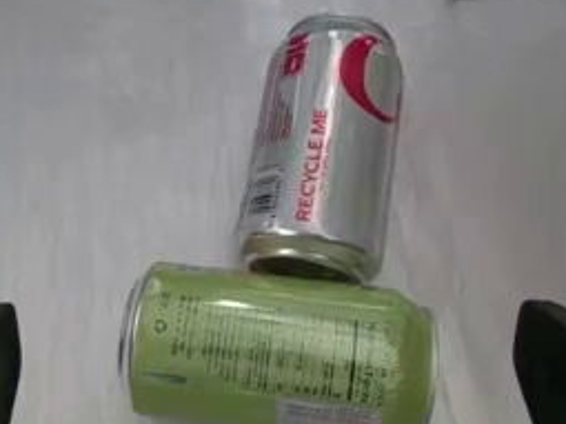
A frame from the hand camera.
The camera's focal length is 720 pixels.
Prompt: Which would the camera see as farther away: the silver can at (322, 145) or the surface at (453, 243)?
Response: The surface at (453, 243)

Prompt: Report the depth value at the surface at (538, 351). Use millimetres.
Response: 105 millimetres

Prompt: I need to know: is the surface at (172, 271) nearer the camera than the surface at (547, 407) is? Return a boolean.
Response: False

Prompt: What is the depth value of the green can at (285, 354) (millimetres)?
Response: 274 millimetres

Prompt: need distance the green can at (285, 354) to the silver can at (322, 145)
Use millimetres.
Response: 91 millimetres

